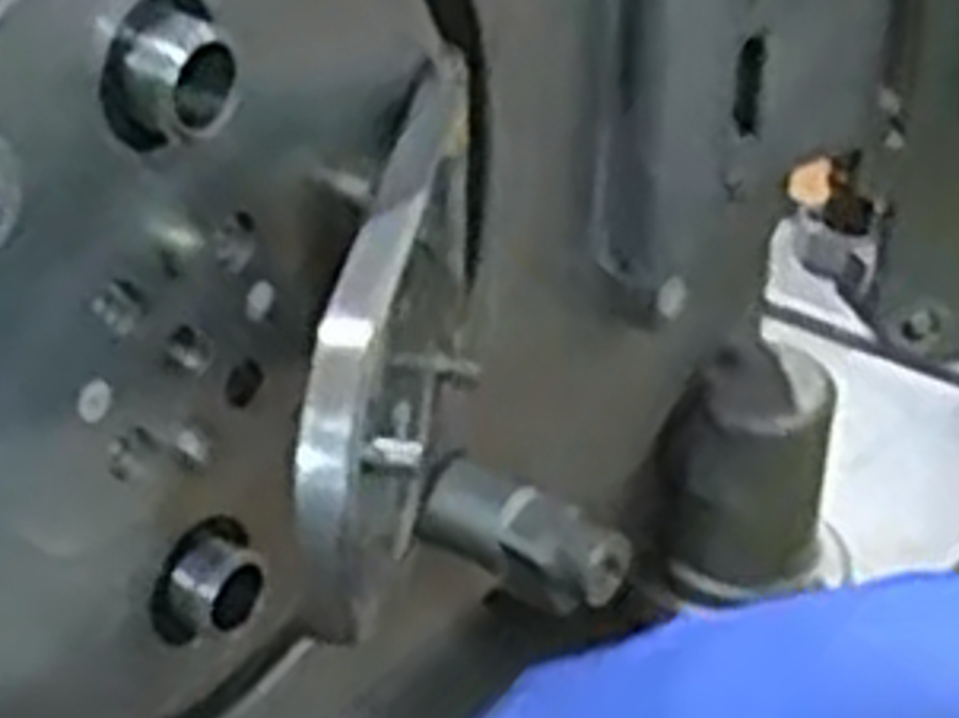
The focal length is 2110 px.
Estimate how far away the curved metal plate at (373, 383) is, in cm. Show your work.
Endpoints: (467, 130), (305, 625)
Physical span ≈ 12.9 cm
Apparent span = √((467 − 305)² + (625 − 130)²) = 521 px
Distance = focal length × physical span / apparent span = 2110 × 12.9 / 521 = 52.2 cm
